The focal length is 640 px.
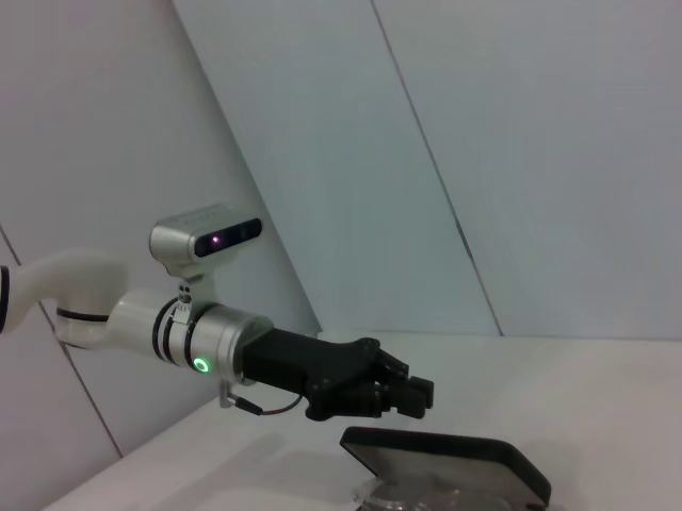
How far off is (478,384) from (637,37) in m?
0.379

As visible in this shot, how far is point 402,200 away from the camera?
81.1cm

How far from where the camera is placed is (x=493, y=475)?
45.0cm

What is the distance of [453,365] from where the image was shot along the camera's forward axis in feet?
2.563

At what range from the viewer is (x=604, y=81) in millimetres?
567

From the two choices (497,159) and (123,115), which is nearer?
(497,159)

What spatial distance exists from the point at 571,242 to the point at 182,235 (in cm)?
39.1

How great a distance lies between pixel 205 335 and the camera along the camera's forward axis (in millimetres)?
526

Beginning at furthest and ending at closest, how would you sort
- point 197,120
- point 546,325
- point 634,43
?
point 197,120
point 546,325
point 634,43

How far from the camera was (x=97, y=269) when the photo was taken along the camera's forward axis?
1.871ft

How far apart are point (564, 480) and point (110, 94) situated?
791 mm

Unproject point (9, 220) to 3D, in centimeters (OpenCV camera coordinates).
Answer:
(-44.9, -4.8, 86.4)

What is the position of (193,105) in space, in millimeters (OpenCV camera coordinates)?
(-244, -239, 1021)

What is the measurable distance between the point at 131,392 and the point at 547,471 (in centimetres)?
64.6

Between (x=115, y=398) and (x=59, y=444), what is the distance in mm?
93

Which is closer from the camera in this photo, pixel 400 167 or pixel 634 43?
pixel 634 43

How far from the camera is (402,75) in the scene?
0.721 metres

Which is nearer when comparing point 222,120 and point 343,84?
point 343,84

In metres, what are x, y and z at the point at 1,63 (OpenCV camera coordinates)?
(-0.457, -0.256, 0.858)

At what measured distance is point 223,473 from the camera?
0.733 m

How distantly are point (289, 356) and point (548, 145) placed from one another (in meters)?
0.330

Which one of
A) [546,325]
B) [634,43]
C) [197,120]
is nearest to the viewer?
[634,43]

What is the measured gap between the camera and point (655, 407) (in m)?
0.557
